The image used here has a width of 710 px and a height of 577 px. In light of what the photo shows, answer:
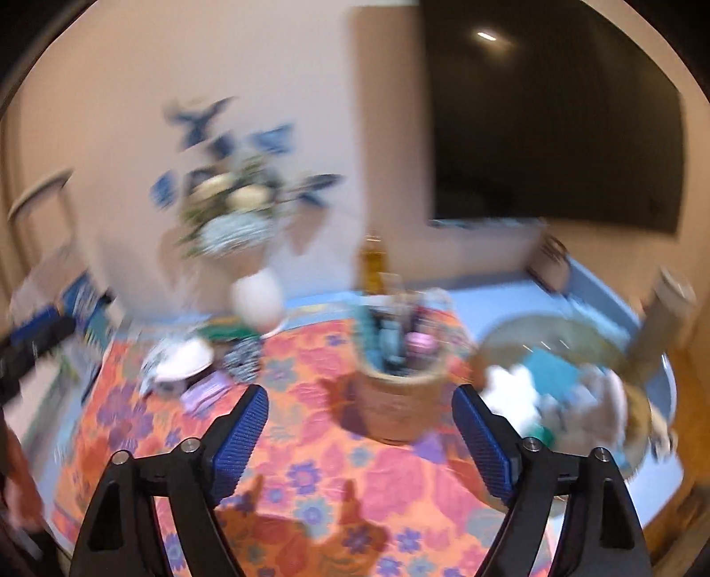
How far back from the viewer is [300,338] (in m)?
0.443

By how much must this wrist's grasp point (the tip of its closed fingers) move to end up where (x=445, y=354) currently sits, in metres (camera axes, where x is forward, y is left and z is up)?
(0.103, -0.076, 0.001)

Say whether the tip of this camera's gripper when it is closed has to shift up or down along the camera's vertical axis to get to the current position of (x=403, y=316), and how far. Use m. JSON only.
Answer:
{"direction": "up", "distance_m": 0.034}

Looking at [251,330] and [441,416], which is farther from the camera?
[251,330]

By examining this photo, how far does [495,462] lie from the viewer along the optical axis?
0.217 ft

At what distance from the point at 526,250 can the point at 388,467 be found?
545 mm

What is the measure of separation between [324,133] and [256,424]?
437 millimetres

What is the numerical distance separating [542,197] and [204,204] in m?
0.554

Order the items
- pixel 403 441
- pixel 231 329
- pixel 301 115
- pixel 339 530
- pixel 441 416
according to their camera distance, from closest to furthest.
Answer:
1. pixel 339 530
2. pixel 403 441
3. pixel 441 416
4. pixel 301 115
5. pixel 231 329

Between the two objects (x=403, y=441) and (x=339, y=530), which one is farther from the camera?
(x=403, y=441)

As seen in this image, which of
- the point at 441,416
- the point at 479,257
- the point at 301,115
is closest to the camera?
the point at 441,416

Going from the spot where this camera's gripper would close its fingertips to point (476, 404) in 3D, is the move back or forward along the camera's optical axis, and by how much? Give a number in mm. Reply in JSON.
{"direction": "back", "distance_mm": 37}

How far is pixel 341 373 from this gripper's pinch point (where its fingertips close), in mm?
260

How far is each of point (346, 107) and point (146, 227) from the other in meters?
0.457

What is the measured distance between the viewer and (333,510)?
0.757 feet

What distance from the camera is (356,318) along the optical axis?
253 millimetres

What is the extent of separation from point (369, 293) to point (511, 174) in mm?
349

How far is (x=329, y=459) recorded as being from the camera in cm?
28.1

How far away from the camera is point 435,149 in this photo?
320mm

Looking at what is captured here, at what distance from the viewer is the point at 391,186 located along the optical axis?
44.2 cm

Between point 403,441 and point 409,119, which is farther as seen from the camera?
point 409,119

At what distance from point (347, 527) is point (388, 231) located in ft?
1.540

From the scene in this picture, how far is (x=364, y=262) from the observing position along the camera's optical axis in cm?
51.1

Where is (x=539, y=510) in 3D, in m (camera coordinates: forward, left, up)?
(0.042, -0.044, -0.047)

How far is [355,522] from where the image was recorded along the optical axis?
218 millimetres

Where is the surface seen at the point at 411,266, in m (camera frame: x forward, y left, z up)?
(0.543, -0.108, 0.097)

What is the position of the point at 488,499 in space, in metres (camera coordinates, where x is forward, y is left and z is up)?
(0.214, -0.137, -0.193)
